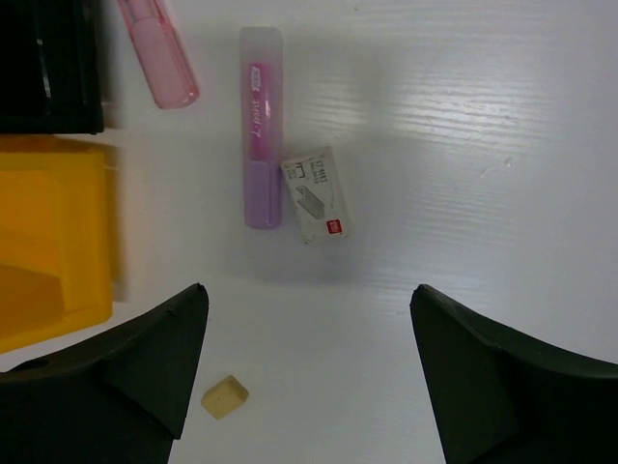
shallower of the point at (293, 174) and the point at (297, 273): the point at (293, 174)
line length the point at (558, 24) to the point at (297, 273): 20.5 cm
distance from camera to the point at (558, 24): 19.5 cm
the point at (108, 191) z distance from camera: 26.3 cm
